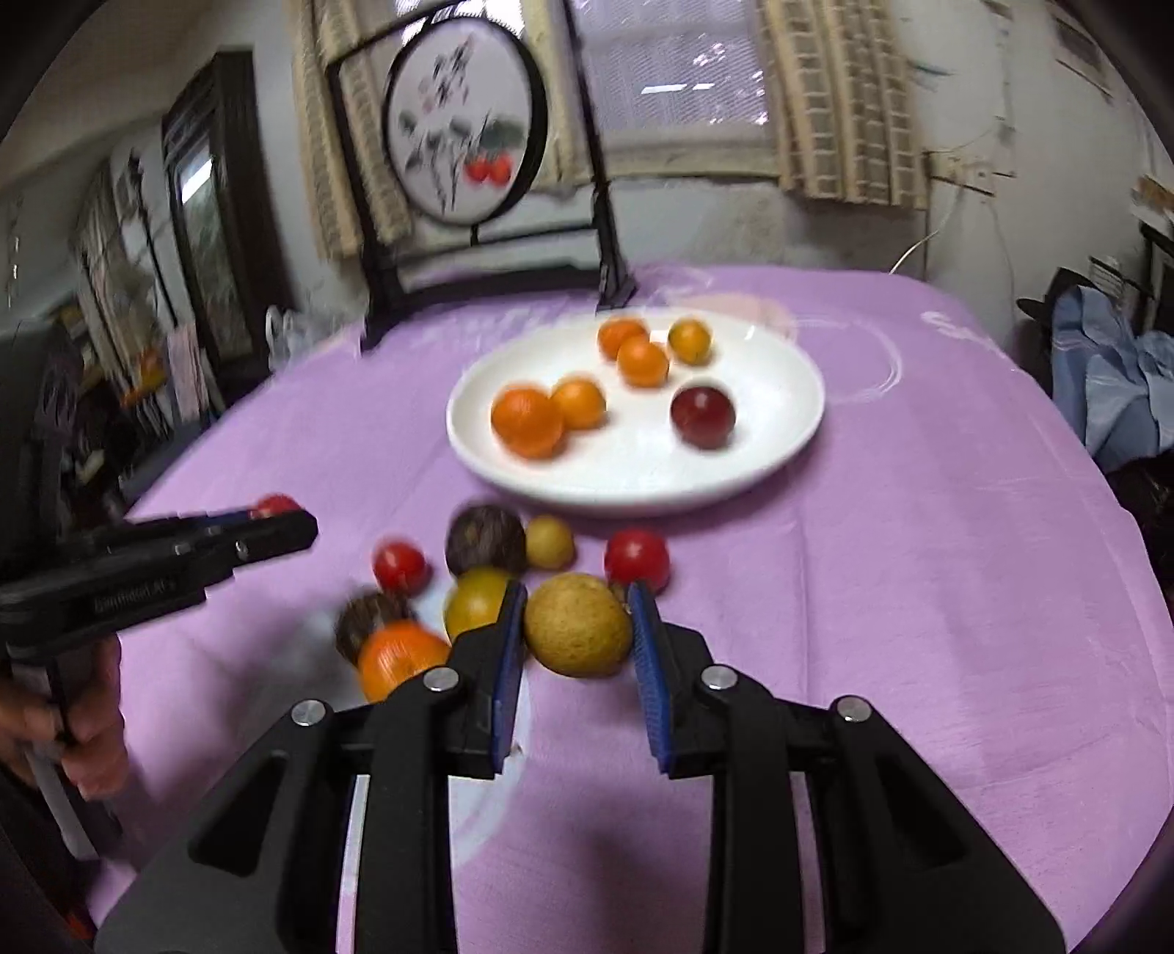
Q: If the white plate located at (633, 465) had to go to where the orange located at (527, 422) is, what would the move be in the camera's left/right, up/down and forward/back directions? A rough figure will do.
A: 62 mm to the left, 25 mm up, 6 mm back
Q: Compared with 100 mm, is the orange located at (527, 422) narrower? Return a boolean.
A: true
